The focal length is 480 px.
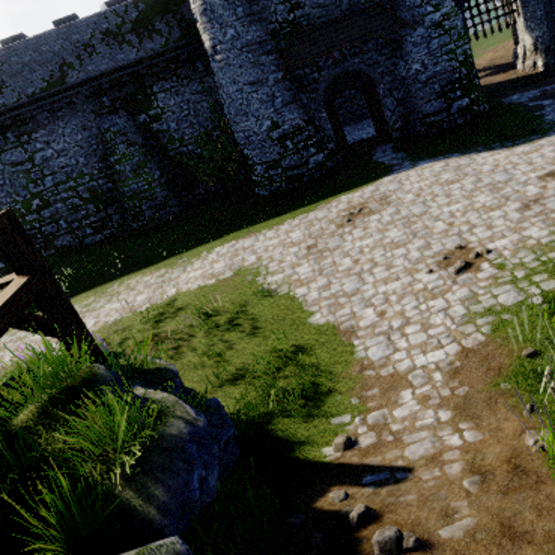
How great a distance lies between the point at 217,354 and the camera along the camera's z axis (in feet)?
37.9

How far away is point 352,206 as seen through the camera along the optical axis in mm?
16484

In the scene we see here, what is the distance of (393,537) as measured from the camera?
16.5 ft

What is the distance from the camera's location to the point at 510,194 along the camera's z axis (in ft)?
41.4

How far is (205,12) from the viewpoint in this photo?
1946 cm

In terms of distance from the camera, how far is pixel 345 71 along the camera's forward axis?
828 inches

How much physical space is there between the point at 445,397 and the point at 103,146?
22801 mm

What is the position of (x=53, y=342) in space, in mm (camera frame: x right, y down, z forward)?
(-6916, 1855, 16674)

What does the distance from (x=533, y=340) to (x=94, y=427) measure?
6.72 meters

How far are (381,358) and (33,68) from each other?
22476mm

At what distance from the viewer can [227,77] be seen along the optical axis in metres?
20.6

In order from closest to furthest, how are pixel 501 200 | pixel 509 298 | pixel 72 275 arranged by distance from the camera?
pixel 509 298
pixel 501 200
pixel 72 275

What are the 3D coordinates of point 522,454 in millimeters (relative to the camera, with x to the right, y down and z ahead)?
(3029, 2141, 5994)

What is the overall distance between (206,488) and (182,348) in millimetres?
7831

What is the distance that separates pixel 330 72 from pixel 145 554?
20.7 meters

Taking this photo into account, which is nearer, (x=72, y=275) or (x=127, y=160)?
(x=72, y=275)

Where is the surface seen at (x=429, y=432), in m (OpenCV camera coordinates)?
(2.25, 2.20, 7.22)

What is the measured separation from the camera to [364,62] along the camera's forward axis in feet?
68.7

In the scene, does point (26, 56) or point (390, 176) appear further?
point (26, 56)

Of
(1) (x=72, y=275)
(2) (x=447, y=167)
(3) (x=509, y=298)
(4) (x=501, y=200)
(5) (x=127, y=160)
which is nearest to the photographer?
(3) (x=509, y=298)

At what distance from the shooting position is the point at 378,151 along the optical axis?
22047 mm

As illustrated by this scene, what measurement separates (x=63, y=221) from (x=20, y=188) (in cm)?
263
